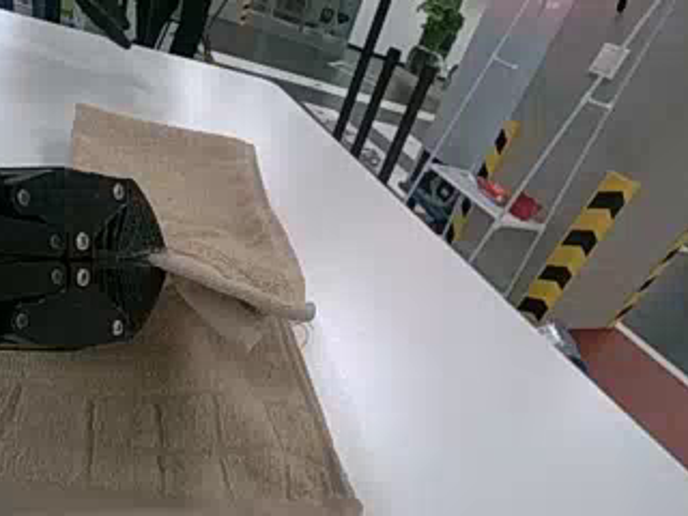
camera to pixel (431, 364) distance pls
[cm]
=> approximately 35.5 centimetres
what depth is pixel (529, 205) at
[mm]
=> approximately 2057 millimetres
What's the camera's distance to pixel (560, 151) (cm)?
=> approximately 213.1 centimetres
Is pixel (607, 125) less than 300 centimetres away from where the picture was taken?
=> yes
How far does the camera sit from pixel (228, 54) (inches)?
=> approximately 212.9 inches
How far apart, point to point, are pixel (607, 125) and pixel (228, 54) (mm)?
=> approximately 4602 millimetres
